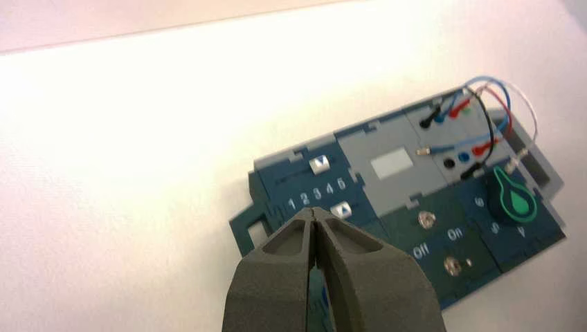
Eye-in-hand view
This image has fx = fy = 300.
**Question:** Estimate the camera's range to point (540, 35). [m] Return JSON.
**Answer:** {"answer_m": 0.579}

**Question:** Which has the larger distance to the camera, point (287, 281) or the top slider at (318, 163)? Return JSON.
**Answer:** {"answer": "top slider at (318, 163)"}

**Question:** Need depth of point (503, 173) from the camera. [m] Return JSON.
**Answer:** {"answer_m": 0.336}

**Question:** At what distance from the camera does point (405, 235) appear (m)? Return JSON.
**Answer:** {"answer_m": 0.317}

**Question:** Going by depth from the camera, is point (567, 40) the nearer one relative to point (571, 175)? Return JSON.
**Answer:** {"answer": false}

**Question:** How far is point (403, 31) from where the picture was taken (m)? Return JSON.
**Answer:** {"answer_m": 0.540}

